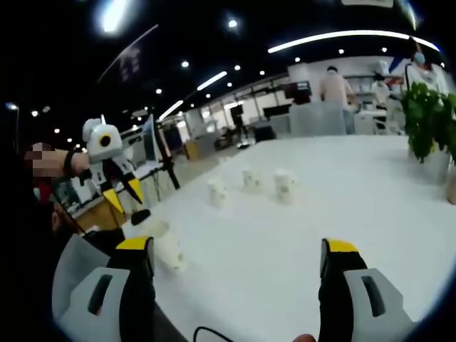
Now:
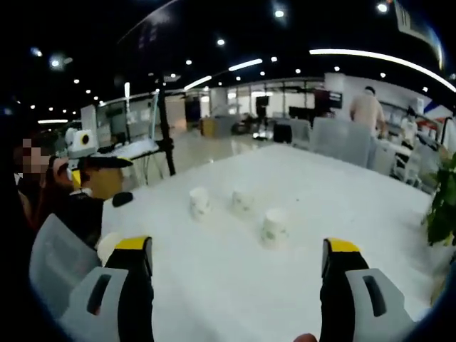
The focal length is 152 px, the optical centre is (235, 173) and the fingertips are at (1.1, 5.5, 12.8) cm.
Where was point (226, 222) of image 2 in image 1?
[245, 200]
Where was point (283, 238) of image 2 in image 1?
[296, 188]
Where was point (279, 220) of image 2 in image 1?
[288, 173]
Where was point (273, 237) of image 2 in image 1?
[288, 190]
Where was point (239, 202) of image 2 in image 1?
[250, 178]
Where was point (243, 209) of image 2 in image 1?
[255, 184]
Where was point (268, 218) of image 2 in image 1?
[278, 174]
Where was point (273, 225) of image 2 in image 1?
[284, 179]
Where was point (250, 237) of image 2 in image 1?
[267, 202]
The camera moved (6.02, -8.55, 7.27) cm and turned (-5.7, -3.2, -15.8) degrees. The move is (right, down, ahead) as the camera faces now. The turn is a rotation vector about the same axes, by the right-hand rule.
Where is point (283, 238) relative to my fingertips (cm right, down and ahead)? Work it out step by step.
In image 1: (296, 188)
Lens distortion: too large to triangulate
Estimated depth ≈ 27.9 cm
Right of the camera ≈ 9.8 cm
Down from the camera ≈ 13.3 cm
Offset = (right, down, depth) - fingertips = (9.8, 13.3, 27.9) - (1.1, 5.5, 12.8) = (8.7, 7.8, 15.1) cm
Between the fingers? no
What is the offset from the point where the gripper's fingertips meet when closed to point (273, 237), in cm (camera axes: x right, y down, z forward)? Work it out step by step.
In image 1: (288, 190)
Lens distortion: too large to triangulate
Estimated depth ≈ 27.7 cm
Right of the camera ≈ 7.6 cm
Down from the camera ≈ 12.9 cm
Offset = (right, down, depth) - fingertips = (7.6, 12.9, 27.7) - (1.1, 5.5, 12.8) = (6.5, 7.4, 14.9) cm
Between the fingers? no
